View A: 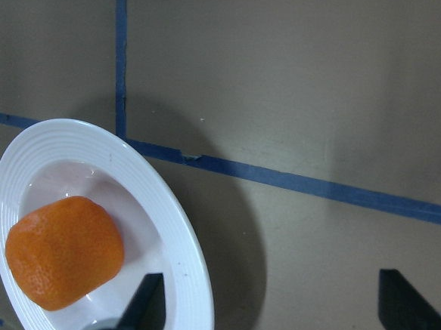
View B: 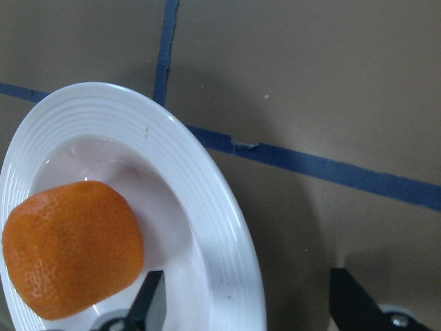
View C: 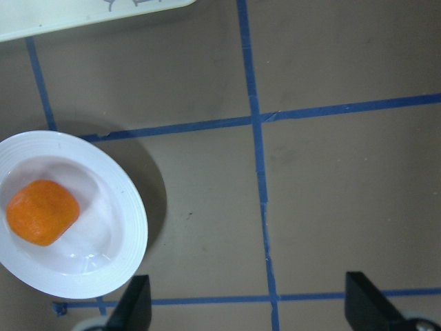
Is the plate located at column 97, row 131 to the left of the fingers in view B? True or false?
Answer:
True.
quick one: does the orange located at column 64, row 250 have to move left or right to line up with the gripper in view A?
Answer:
Right.
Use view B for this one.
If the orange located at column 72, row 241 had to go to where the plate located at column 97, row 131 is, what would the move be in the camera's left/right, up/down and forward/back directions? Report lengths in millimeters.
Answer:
Right 3 millimeters, then up 56 millimeters, then forward 24 millimeters.
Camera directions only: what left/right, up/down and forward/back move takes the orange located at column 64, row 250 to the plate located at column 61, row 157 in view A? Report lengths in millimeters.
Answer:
Left 15 millimeters, then up 58 millimeters, then forward 26 millimeters.
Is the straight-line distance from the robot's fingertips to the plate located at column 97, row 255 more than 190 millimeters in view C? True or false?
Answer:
True.
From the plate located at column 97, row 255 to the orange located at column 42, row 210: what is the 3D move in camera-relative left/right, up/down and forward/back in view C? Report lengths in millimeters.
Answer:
Left 32 millimeters, then up 69 millimeters, then back 72 millimeters.
